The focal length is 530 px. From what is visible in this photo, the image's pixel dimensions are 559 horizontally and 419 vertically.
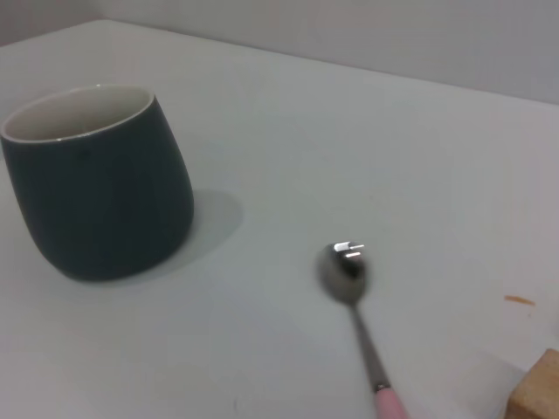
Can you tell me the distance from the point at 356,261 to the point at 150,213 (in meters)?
0.114

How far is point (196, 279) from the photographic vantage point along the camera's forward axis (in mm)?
290

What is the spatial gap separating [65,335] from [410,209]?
20.4 cm

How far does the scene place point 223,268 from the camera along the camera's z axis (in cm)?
29.6

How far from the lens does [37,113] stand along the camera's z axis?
301 mm

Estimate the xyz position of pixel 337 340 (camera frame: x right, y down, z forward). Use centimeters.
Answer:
(2.4, 5.9, 24.2)

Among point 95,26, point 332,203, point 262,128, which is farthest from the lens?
point 95,26

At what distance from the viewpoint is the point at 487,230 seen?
0.969 ft

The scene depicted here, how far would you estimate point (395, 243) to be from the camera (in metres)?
0.295

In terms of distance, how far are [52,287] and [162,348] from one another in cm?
9.1

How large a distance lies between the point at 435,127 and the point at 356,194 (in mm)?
107

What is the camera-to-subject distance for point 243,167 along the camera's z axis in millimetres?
392

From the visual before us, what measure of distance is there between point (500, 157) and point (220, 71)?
0.334 m

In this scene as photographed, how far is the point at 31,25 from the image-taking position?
1.076 metres

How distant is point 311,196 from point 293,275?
0.078m

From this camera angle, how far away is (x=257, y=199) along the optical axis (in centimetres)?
35.2

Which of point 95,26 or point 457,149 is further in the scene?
point 95,26

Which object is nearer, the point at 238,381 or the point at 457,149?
the point at 238,381

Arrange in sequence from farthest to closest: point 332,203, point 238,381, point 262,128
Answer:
1. point 262,128
2. point 332,203
3. point 238,381

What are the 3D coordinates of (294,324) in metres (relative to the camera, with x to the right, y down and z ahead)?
(0.005, 0.055, 0.254)

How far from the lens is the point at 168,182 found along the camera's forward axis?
292 mm

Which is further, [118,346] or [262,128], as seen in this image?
[262,128]

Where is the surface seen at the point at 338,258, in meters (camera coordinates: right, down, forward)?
(0.029, 0.027, 0.290)
